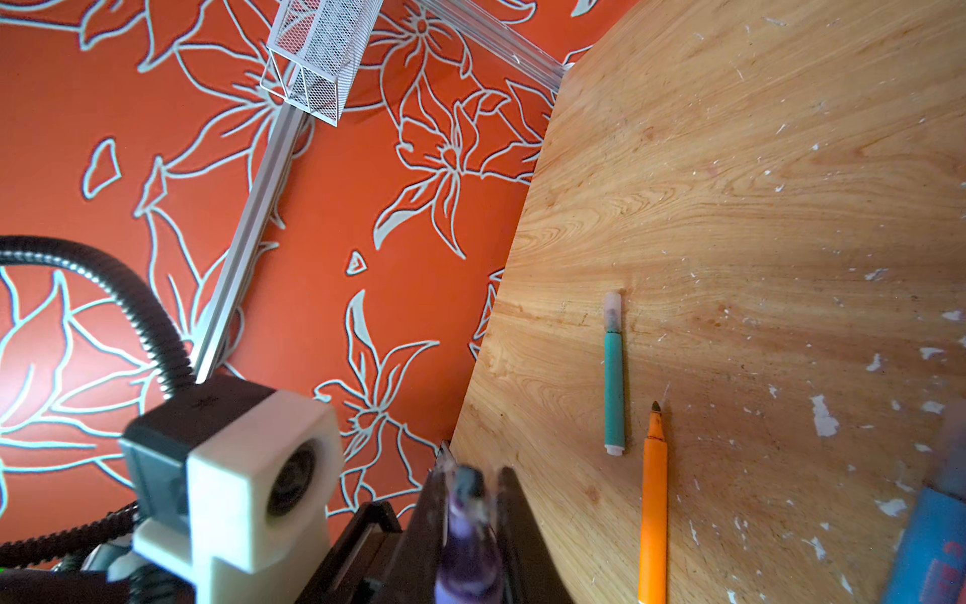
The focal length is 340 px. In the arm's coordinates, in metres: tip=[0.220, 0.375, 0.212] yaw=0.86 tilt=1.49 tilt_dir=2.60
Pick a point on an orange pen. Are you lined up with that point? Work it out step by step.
Orange pen: at (653, 497)
Spot straight below the gripper: (875, 577)
Error right in the image ≈ -0.080 m
Error up in the image ≈ 0.059 m
Image right, in the arm's axes = (cos(yaw), sin(yaw)) = (cos(0.86), sin(0.86)) = (0.652, 0.758)
Image up, in the arm's axes = (-sin(yaw), cos(yaw)) = (-0.758, 0.652)
Move = error right × image right + error up × image up = -0.080 × (0.652, 0.758) + 0.059 × (-0.758, 0.652) = (-0.097, -0.022) m
New position = tip + move = (0.220, 0.375) + (-0.097, -0.022) = (0.123, 0.353) m
Length of the move = √((-0.097)² + (-0.022)²) = 0.099 m
Lined up (within 0.02 m)? 0.099 ≥ 0.02, so no
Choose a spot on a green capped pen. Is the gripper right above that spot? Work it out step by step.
Green capped pen: at (614, 381)
Spot straight below the gripper: (875, 577)
Error right in the image ≈ -0.073 m
Error up in the image ≈ 0.147 m
Image right, in the arm's axes = (cos(yaw), sin(yaw)) = (cos(0.86), sin(0.86)) = (0.652, 0.758)
Image up, in the arm's axes = (-sin(yaw), cos(yaw)) = (-0.758, 0.652)
Move = error right × image right + error up × image up = -0.073 × (0.652, 0.758) + 0.147 × (-0.758, 0.652) = (-0.159, 0.041) m
New position = tip + move = (0.220, 0.375) + (-0.159, 0.041) = (0.061, 0.416) m
Length of the move = √((-0.159)² + 0.041²) = 0.164 m
Lined up (within 0.02 m)? 0.164 ≥ 0.02, so no
